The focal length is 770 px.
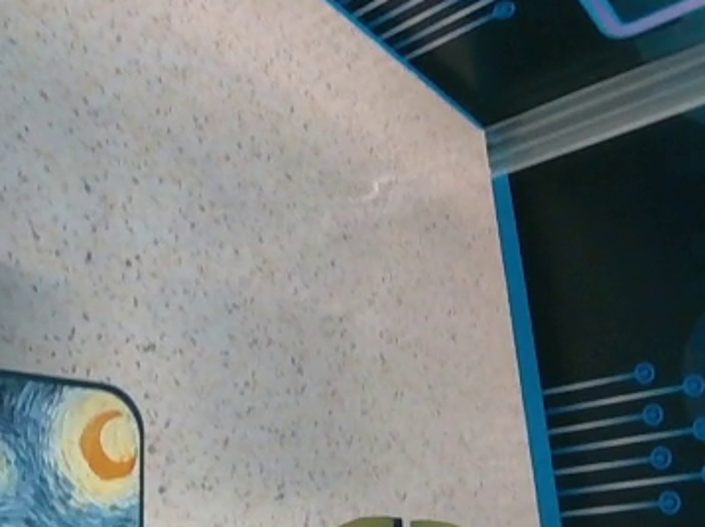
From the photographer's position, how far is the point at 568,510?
2.177ft

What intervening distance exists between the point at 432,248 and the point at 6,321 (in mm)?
353

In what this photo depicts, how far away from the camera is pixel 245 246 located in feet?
1.347

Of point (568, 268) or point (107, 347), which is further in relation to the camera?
point (568, 268)

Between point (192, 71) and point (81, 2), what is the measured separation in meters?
0.068

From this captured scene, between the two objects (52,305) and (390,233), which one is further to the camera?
(390,233)

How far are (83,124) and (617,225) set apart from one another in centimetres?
51.6

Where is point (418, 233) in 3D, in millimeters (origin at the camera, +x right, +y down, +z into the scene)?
(50, -22, 575)

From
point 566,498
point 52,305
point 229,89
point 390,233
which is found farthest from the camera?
point 566,498

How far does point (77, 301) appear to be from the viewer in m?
0.317

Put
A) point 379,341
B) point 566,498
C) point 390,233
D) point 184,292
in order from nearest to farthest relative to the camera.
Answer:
point 184,292 < point 379,341 < point 390,233 < point 566,498

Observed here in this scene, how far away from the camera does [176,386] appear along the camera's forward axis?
1.136 ft

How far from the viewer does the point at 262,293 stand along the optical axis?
1.351 feet

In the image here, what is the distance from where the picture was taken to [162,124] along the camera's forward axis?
387 mm

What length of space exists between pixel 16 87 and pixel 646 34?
1.738ft

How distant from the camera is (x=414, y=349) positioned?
1.724 feet

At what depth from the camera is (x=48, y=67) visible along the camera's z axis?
33.9 centimetres

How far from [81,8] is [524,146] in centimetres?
49.8

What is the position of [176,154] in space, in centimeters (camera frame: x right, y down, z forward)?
(-8.7, -5.4, 38.9)

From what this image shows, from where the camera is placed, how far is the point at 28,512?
0.645ft

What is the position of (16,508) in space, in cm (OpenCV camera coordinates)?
(-8.4, 6.2, 19.4)

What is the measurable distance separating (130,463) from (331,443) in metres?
0.209

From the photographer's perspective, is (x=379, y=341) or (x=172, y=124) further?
(x=379, y=341)
